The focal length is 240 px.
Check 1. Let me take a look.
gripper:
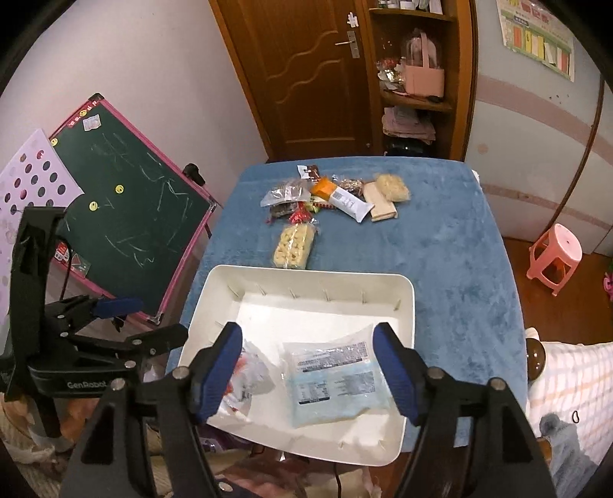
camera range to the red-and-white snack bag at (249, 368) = 31 cm
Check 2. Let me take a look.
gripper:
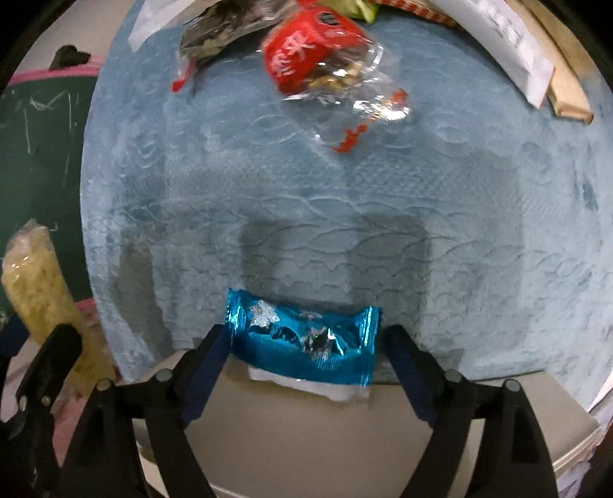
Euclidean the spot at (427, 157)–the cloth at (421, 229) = 3 cm
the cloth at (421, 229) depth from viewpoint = 9 cm
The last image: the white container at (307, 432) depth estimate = 8 cm
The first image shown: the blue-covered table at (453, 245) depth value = 39 cm
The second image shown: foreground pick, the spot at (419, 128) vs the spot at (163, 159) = the spot at (419, 128)
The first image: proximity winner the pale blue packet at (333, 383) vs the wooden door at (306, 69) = the pale blue packet
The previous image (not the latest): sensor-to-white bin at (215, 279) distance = 38 cm
